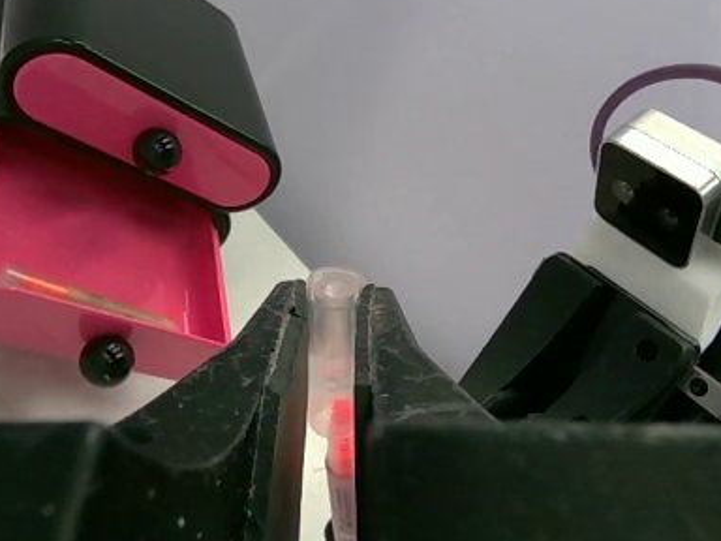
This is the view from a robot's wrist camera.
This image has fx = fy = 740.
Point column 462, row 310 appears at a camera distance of 0.86 meters.
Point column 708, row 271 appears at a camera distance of 0.25 meters.
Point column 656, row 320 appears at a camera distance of 0.24 meters.
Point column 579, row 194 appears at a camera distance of 0.79 meters.
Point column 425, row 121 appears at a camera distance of 0.82 meters.
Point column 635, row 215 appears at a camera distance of 0.25 meters.
